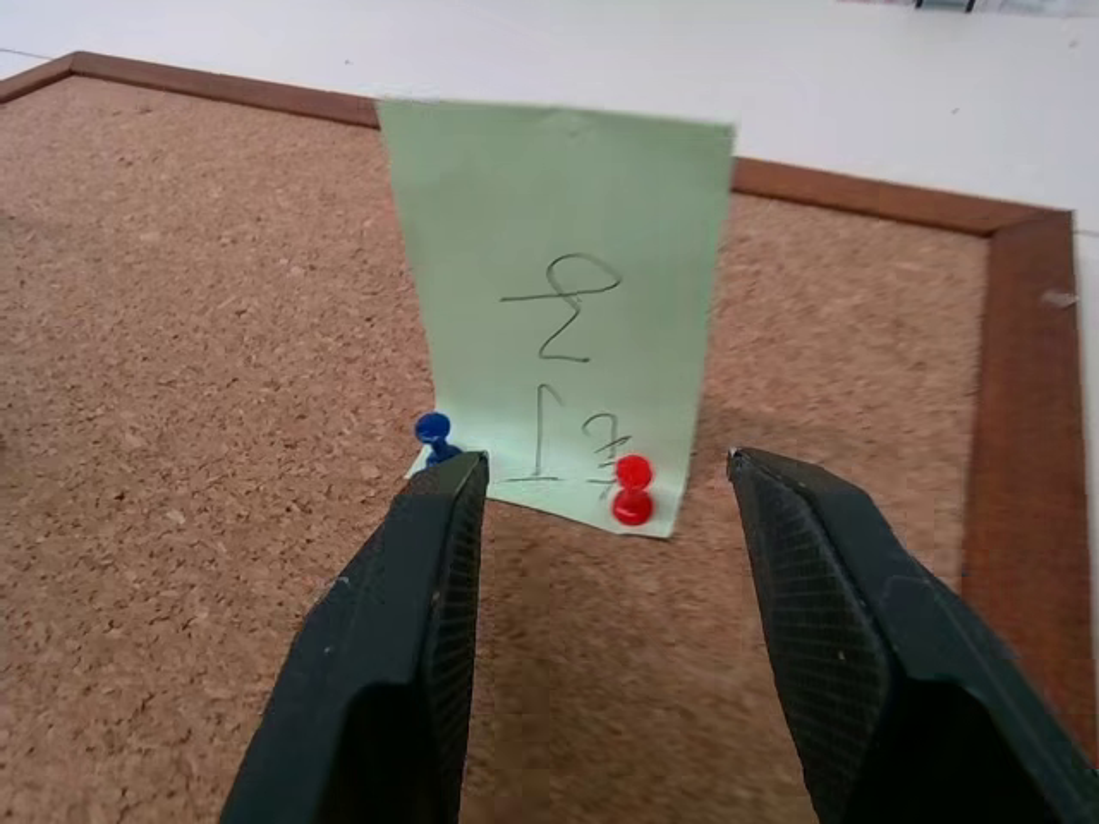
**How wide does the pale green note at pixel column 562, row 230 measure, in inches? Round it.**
Around 2 in across.

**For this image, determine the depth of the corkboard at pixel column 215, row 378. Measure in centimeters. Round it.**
Approximately 15 cm.

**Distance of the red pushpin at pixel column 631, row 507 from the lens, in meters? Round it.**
The red pushpin at pixel column 631, row 507 sits about 0.12 m away.

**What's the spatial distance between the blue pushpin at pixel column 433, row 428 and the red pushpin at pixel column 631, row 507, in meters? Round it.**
Roughly 0.04 m.

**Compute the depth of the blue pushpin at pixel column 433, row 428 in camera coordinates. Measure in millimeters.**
That's 119 mm.

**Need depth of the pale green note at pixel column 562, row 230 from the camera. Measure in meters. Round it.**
About 0.10 m from the camera.

